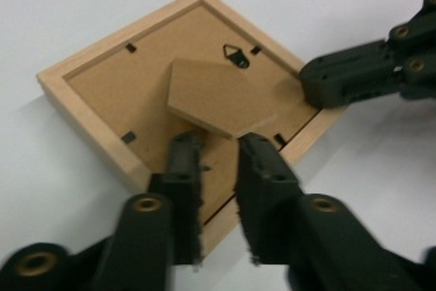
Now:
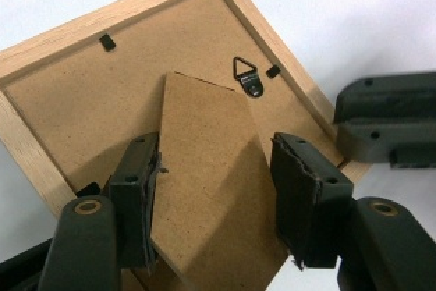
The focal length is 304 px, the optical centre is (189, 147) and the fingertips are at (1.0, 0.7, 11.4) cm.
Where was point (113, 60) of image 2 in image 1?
[136, 58]
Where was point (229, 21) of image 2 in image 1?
[216, 23]
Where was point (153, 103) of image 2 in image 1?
[166, 80]
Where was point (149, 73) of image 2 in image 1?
[162, 62]
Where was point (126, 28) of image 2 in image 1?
[142, 38]
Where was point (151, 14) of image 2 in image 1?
[159, 27]
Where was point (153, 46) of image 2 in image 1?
[163, 46]
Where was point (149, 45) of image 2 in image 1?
[160, 45]
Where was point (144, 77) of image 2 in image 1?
[158, 65]
